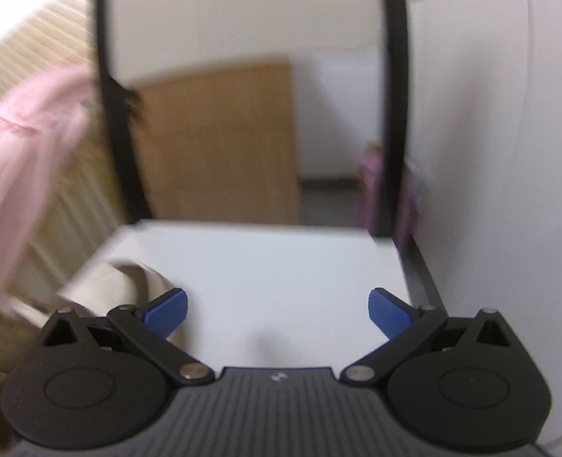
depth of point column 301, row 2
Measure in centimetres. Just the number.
18.9

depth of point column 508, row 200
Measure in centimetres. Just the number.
31.8

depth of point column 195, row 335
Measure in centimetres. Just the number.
20.5

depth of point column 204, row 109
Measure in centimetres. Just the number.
55.1

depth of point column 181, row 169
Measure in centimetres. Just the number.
63.9

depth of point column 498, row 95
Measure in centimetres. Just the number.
29.7

